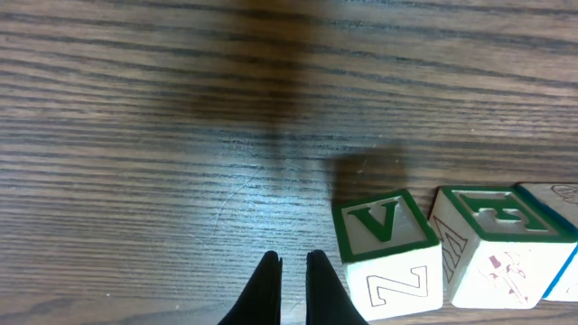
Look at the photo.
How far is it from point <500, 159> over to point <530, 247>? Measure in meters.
~0.034 meters
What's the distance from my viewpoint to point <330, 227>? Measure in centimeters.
~12.0 centimeters
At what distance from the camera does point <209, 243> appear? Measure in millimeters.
~123 millimeters
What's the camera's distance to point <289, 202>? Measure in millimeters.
~113 millimeters
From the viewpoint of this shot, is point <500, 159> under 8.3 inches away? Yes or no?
Yes
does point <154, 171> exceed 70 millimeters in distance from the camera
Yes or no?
Yes
